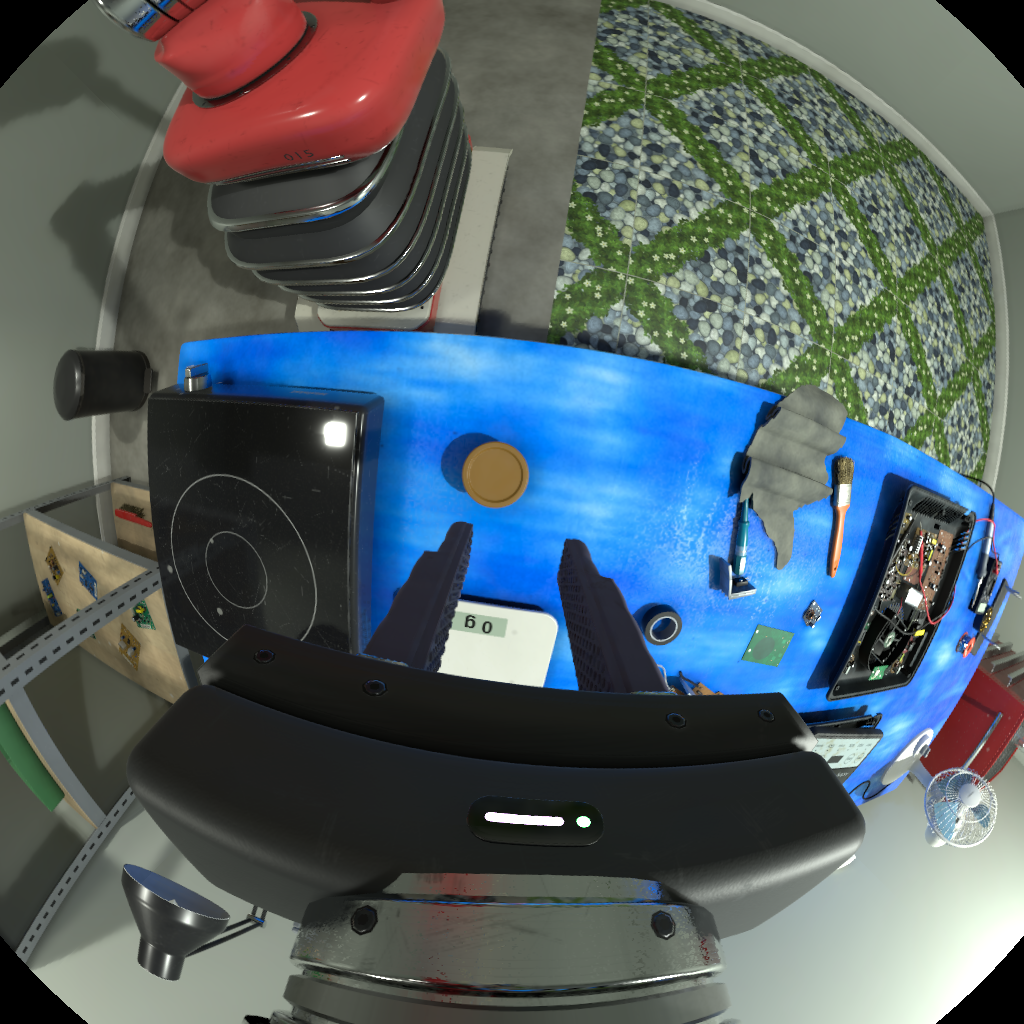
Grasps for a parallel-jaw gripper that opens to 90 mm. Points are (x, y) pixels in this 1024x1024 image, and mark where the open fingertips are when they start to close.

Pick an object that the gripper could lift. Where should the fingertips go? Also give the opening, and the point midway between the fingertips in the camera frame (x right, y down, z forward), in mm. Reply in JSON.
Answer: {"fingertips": [[455, 458], [536, 482]], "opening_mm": 81, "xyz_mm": [-15, -39, 379]}

